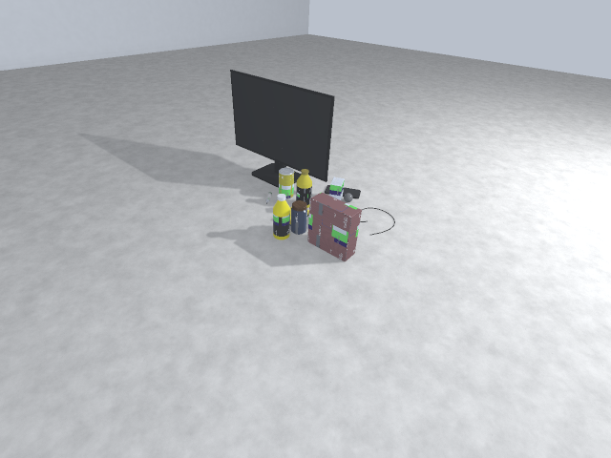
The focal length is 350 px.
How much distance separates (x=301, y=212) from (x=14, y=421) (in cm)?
92.1

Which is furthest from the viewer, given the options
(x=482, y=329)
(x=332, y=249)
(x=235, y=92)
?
(x=235, y=92)

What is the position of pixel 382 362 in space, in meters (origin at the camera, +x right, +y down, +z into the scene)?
(0.196, 0.340, 0.893)

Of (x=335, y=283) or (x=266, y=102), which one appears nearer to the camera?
(x=335, y=283)

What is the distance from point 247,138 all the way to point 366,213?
705 mm

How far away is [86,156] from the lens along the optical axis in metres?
1.79

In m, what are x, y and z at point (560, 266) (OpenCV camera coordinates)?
(0.902, 0.133, 1.234)

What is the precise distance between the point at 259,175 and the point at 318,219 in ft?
1.96

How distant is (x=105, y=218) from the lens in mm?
1349

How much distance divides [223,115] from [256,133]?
858 millimetres

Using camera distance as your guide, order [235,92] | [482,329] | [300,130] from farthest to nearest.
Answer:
[235,92] → [300,130] → [482,329]

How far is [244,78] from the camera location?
155.4 centimetres

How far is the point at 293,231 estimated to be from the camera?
1314 millimetres

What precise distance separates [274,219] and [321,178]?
1.221 ft

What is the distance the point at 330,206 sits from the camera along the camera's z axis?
44.98 inches

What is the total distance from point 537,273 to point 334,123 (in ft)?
5.14

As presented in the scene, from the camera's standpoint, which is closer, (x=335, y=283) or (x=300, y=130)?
(x=335, y=283)

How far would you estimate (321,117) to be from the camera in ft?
4.52

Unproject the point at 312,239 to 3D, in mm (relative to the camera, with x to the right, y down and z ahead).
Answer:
(26, 40, 1263)

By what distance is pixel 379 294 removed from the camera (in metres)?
1.09

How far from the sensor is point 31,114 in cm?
225.5

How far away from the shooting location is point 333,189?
146.6cm
